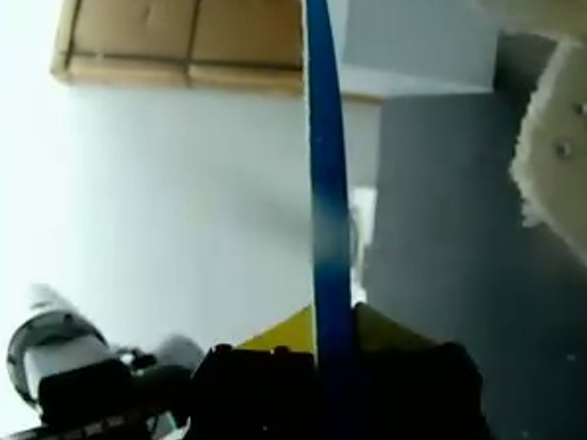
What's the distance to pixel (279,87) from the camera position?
5 ft
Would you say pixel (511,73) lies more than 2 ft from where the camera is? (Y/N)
N
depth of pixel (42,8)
5 ft
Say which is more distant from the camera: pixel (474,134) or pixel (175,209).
Pixel (175,209)
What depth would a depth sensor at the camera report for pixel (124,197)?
5 ft
